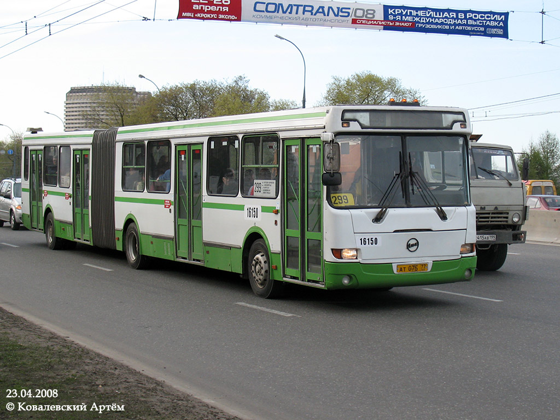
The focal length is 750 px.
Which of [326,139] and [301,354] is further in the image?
[326,139]

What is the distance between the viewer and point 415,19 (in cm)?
3155

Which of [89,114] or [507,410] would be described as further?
[89,114]

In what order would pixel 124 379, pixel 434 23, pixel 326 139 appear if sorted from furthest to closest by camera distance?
pixel 434 23 > pixel 326 139 > pixel 124 379

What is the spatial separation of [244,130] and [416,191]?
3040 millimetres

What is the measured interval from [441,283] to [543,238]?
45.3 feet

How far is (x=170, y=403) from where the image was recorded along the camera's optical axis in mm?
5625

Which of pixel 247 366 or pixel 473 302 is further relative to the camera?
pixel 473 302

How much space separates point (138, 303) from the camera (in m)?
11.1

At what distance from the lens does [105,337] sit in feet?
28.5

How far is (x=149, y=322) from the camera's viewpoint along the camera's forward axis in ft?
31.3

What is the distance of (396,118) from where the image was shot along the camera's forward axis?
1003 centimetres

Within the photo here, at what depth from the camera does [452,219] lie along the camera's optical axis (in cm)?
1025

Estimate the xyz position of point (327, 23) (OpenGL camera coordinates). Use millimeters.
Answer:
(1948, 7580, -30703)

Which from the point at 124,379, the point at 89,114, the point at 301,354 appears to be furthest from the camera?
the point at 89,114

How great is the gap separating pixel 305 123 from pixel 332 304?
2.60 meters

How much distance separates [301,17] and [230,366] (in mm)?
24953

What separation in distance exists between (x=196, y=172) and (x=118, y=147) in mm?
3667

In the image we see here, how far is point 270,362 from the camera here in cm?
738

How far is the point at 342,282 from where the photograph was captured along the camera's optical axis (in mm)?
9734

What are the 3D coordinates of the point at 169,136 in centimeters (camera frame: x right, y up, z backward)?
(-207, 136, -1409)

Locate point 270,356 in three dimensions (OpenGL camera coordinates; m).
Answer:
(-0.10, -1.48, -7.63)

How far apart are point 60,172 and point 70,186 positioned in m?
0.75
